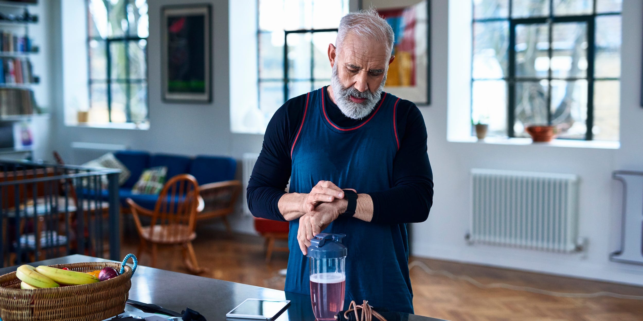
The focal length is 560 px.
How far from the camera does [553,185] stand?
15.1ft

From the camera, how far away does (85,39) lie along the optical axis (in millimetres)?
7820

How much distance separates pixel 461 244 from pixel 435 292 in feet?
3.29

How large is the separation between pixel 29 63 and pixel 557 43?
6351 millimetres

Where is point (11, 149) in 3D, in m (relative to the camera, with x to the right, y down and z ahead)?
(-3.99, -0.14, 7.25)

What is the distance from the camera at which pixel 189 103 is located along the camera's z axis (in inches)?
256

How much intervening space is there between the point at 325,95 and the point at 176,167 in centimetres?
488

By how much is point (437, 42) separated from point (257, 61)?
2.29m

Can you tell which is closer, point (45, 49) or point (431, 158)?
point (431, 158)

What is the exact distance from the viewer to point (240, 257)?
530cm

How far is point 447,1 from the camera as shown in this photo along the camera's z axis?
16.4 ft

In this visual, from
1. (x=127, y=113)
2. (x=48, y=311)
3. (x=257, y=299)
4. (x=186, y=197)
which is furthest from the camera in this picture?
(x=127, y=113)

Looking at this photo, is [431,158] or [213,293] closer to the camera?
[213,293]

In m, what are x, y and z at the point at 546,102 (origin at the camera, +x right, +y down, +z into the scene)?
(2.02, -0.52, 5.06)

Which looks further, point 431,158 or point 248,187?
point 431,158

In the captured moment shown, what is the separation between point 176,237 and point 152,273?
8.99 feet

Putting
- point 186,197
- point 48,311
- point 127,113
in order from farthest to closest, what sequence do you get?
point 127,113, point 186,197, point 48,311

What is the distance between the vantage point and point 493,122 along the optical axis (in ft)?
17.4

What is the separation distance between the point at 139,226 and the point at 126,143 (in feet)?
9.11

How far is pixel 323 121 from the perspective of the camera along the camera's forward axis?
176 cm

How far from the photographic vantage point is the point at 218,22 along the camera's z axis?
618 centimetres

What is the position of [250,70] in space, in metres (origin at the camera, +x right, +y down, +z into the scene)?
(-0.81, -1.03, 6.42)

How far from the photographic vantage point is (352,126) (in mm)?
1733
